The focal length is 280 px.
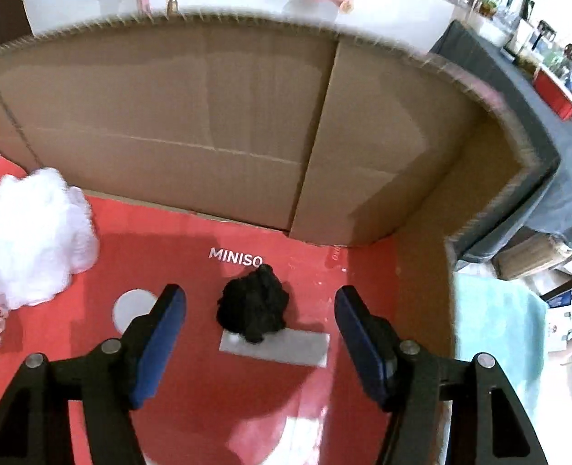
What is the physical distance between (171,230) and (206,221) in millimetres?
26

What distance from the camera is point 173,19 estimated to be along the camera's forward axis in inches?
2.92

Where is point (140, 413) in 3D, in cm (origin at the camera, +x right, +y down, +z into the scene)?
(-8.3, 11.1, 12.7)

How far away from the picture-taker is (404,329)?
136 mm

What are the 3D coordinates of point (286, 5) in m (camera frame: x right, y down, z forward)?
(0.021, -0.745, 0.711)

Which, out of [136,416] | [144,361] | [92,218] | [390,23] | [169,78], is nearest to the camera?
[144,361]

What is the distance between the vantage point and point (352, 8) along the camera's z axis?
0.686 metres

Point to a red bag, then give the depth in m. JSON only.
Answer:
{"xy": [192, 406], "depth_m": 0.137}

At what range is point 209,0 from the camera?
702mm

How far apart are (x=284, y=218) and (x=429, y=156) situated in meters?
0.097

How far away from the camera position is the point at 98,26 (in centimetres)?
7.2

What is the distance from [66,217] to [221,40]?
0.414 feet

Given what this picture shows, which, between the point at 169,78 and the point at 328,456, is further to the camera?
the point at 328,456

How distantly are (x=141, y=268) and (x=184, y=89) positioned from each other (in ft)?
0.397

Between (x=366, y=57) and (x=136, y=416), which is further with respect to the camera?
(x=136, y=416)

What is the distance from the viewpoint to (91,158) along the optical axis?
0.490 feet

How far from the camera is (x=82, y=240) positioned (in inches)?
5.49

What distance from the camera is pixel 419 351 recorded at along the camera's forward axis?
0.075 m
